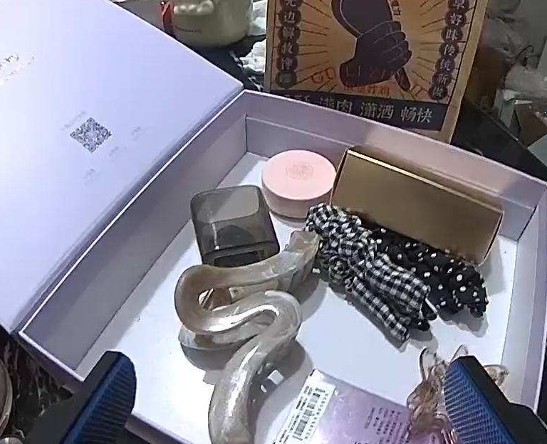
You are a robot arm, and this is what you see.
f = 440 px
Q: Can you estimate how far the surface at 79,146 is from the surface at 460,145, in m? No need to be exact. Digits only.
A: 0.30
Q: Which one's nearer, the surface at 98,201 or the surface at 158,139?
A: surface at 98,201
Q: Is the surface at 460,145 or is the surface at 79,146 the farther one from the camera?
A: surface at 460,145
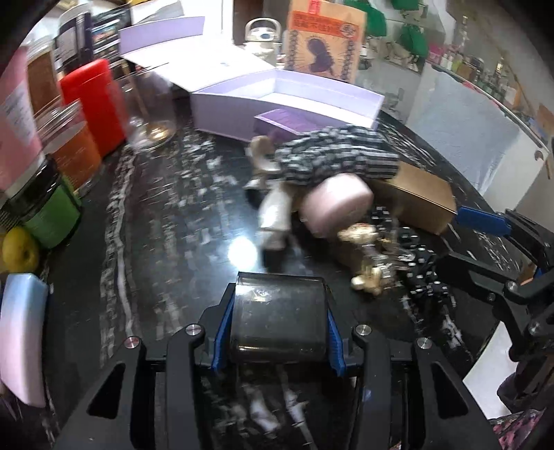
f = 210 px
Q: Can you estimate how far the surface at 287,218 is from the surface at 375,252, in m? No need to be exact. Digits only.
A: 0.06
